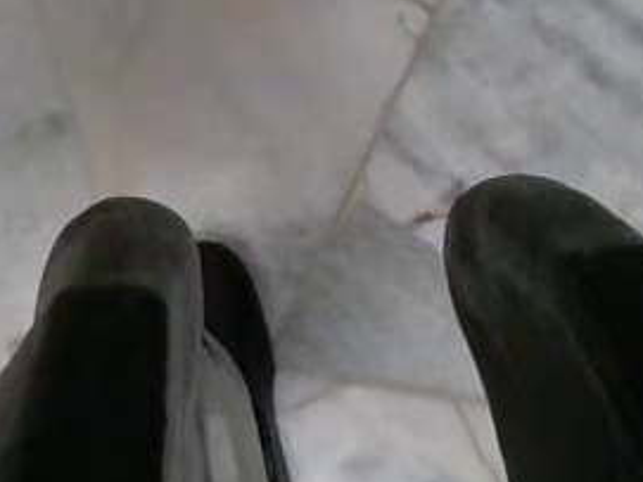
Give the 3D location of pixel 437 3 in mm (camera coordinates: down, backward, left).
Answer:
(-156, -635, -76)

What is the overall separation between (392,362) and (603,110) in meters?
0.21

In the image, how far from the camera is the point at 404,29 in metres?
0.64

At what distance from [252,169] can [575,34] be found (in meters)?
0.23

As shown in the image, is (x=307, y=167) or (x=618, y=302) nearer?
(x=618, y=302)

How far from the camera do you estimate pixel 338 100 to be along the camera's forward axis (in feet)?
2.08

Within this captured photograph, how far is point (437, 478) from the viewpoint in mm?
645

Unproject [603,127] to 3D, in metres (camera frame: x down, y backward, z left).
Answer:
(-0.075, -0.644, -0.183)

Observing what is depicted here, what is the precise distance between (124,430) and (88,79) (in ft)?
1.94

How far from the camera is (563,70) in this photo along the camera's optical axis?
2.103 feet

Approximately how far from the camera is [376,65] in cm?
63.4

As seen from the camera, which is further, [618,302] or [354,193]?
[354,193]

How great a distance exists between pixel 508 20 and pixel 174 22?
0.22 metres

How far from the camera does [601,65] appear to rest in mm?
643

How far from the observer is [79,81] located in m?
0.62

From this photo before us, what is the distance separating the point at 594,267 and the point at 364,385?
0.57 meters

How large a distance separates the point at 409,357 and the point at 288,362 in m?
0.08

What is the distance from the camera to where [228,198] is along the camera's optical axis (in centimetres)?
63.2

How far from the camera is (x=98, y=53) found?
2.046 ft

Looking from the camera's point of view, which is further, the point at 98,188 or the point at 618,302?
the point at 98,188

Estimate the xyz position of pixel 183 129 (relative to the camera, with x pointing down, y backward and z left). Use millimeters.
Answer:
(-74, -629, 92)
